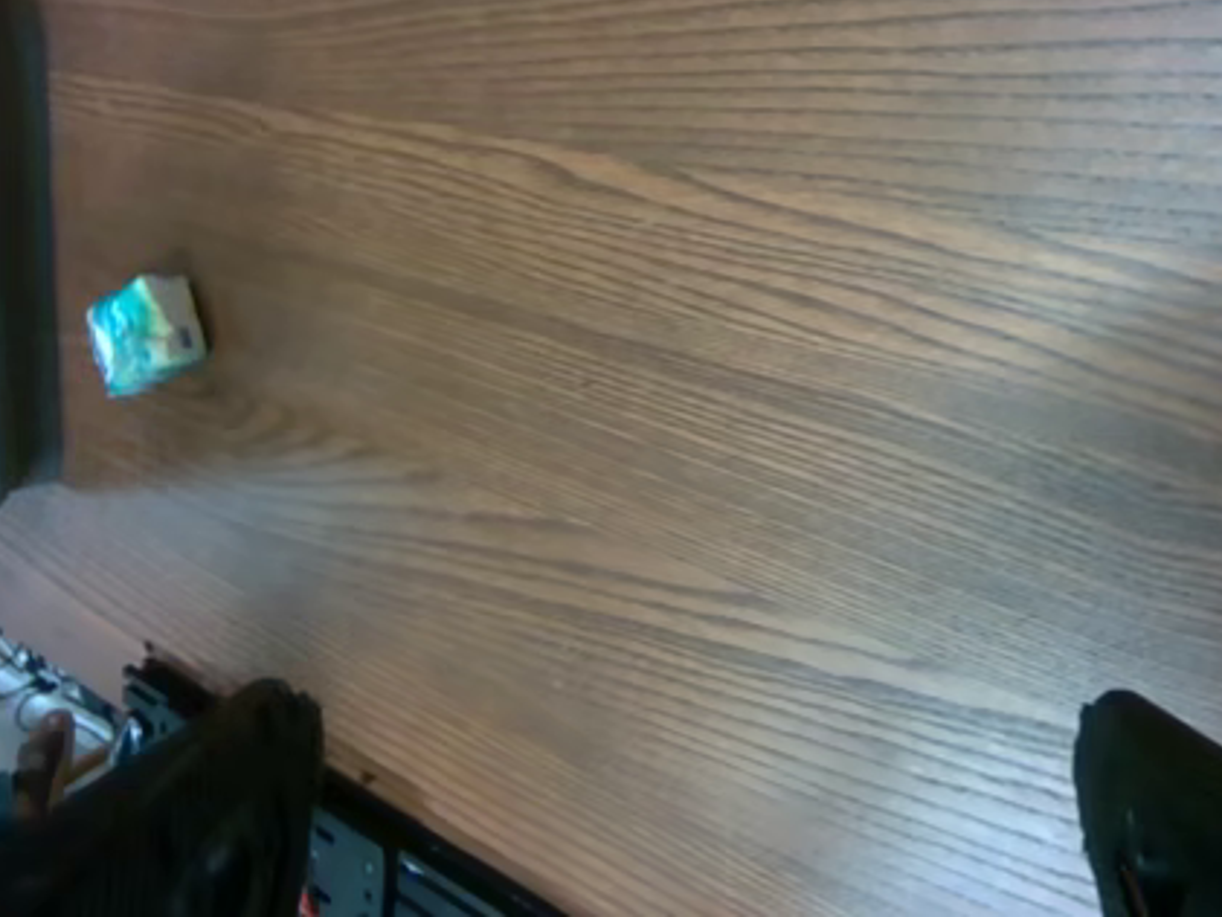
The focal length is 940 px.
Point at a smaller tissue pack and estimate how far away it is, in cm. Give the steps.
Pixel: (140, 323)
Edges: (130, 286), (161, 380)
Size in pixels = sqrt((161 - 130)^2 + (380 - 286)^2) = 99 px
Physical size ≈ 5.5 cm
Distance = focal length * physical size / size in pixels = 940 * 5.5 / 99 = 52.2 cm
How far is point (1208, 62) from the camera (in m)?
0.281
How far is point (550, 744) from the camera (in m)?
0.456
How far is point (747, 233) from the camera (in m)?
0.364
